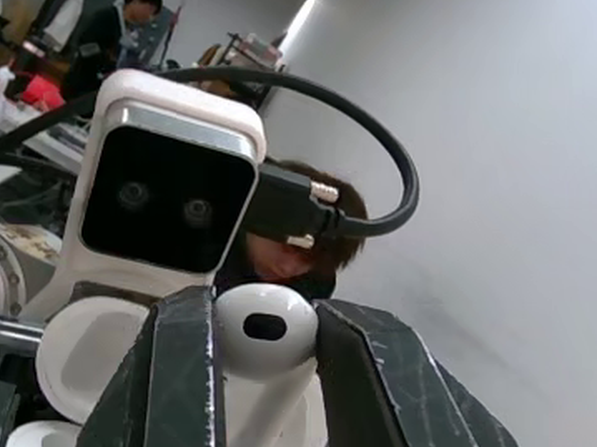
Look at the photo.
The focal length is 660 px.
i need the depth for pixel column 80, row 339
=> 14.7 centimetres.
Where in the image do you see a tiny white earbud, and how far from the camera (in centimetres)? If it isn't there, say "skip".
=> column 266, row 363, 9.7 centimetres
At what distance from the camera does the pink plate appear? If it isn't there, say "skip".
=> skip
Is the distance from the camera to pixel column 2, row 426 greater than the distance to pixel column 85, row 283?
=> No.
